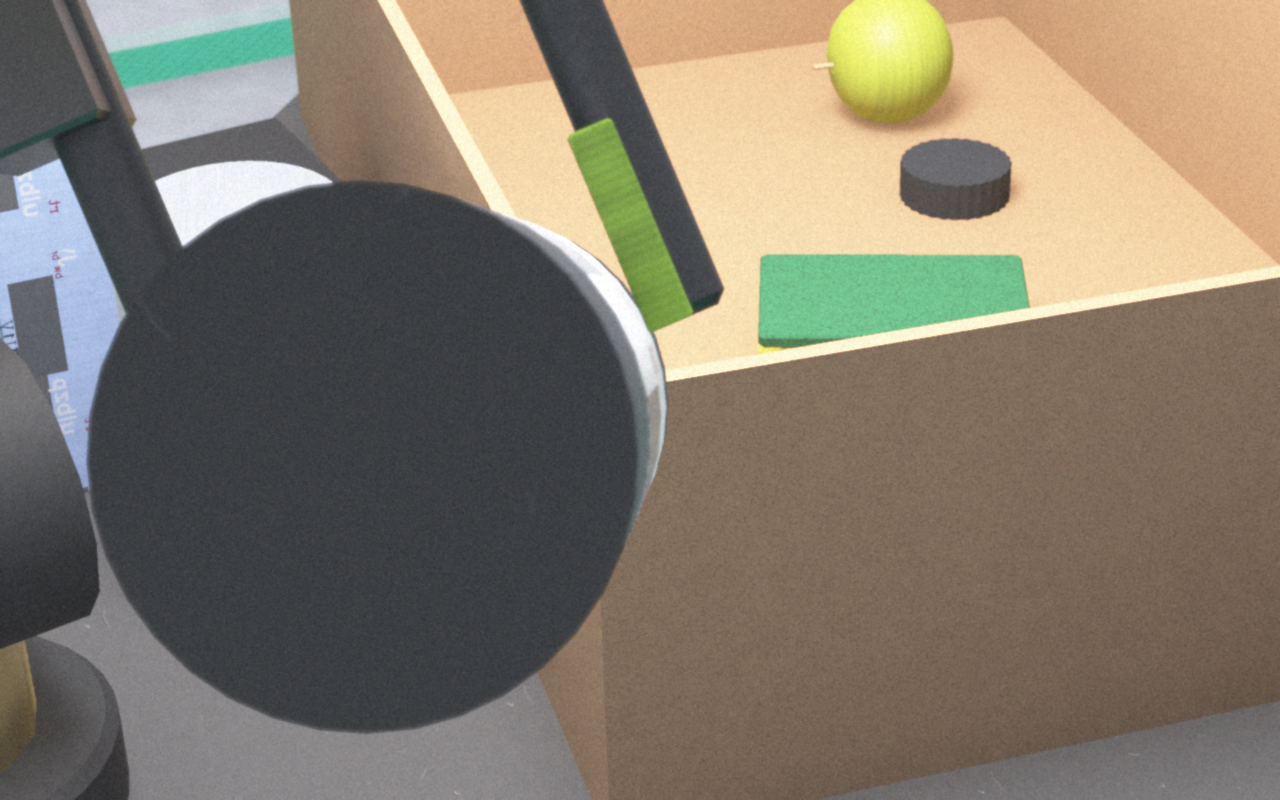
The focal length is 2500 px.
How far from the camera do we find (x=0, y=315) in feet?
3.118

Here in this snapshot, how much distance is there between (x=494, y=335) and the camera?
27.0cm

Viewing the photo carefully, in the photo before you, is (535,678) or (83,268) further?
(83,268)

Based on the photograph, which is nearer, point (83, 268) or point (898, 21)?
point (83, 268)

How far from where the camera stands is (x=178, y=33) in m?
2.438

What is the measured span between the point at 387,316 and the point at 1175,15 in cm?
97.9

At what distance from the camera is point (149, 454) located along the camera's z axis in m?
0.272

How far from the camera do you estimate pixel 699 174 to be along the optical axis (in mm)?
1230

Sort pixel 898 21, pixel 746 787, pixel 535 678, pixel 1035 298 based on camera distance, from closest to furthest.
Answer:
pixel 746 787 → pixel 535 678 → pixel 1035 298 → pixel 898 21

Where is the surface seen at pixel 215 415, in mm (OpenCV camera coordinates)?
(-46, 2, 271)

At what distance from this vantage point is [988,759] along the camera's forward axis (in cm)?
84.2

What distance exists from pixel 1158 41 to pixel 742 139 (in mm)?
210

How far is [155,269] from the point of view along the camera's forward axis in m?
0.381

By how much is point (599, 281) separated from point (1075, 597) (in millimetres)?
521

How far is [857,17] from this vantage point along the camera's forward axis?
1.243 m

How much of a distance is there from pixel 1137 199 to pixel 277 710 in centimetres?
97.1

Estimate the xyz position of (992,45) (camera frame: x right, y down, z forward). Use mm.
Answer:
(191, -192, 1357)
